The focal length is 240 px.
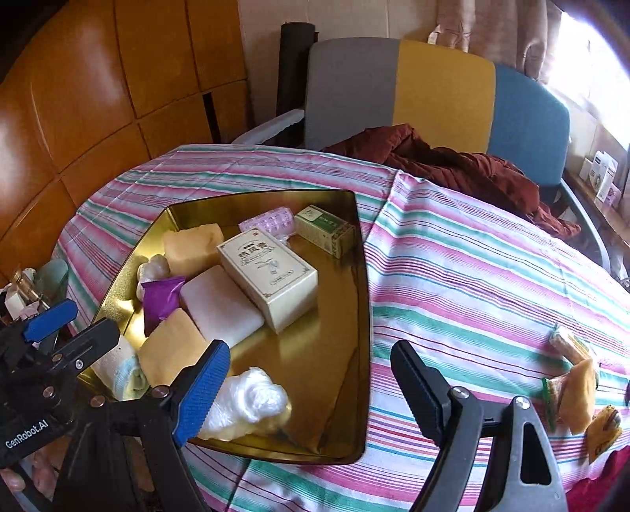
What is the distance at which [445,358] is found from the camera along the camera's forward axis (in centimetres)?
18.9

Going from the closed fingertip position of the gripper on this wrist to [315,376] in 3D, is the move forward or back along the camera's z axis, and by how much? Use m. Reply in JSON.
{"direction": "forward", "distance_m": 0.065}

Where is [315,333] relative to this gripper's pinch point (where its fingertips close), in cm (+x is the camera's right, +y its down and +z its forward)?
(0.4, 1.8, 9.0)

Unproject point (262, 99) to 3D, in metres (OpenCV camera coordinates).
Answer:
(-0.280, -1.039, 1.138)

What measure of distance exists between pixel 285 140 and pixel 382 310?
3.192 ft

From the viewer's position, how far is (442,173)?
0.43m

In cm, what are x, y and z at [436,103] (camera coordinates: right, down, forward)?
(45.2, -60.9, 61.1)

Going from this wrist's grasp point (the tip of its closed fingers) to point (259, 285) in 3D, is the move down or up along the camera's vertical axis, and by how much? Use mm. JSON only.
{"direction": "up", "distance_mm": 28}

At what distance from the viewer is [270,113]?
1.20 m

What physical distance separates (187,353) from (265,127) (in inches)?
31.28

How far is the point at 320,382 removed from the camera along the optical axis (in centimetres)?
19.1

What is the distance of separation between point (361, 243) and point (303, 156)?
1.123ft

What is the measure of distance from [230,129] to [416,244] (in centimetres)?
124.1

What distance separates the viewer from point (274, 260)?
0.21 meters

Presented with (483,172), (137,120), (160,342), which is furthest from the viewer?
(137,120)

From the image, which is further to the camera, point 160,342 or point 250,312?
point 250,312

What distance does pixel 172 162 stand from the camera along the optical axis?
0.58 meters

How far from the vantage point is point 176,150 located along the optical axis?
0.65 metres

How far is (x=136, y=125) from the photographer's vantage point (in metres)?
0.63

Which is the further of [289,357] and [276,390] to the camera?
[289,357]

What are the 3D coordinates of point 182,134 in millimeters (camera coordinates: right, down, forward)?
(-583, -646, 860)

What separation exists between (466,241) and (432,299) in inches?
5.10

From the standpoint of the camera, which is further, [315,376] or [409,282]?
[409,282]

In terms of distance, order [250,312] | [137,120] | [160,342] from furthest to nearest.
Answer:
[137,120]
[250,312]
[160,342]

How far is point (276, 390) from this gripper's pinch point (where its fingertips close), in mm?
53

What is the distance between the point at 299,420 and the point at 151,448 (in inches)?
5.90

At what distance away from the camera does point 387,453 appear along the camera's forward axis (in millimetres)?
143
